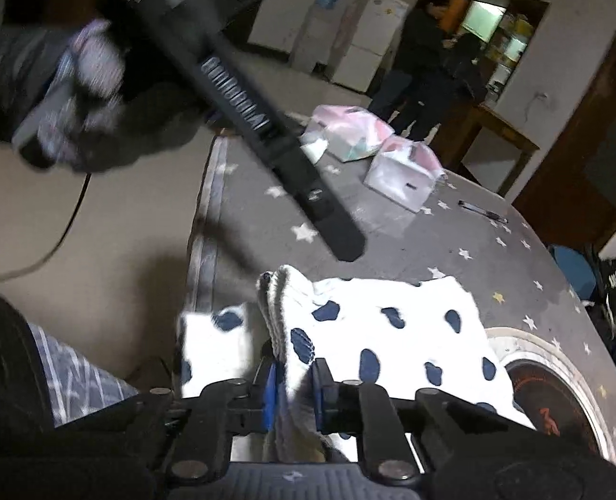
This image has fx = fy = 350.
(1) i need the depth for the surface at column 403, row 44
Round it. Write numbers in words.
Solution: Two hundred forty-seven centimetres.
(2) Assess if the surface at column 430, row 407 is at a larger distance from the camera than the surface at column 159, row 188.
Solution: No.
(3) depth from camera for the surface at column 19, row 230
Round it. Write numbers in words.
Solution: Ninety-five centimetres.
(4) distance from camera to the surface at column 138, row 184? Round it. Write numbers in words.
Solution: One hundred thirty-six centimetres.
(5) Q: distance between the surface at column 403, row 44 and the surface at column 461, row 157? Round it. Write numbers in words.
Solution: One hundred nineteen centimetres.
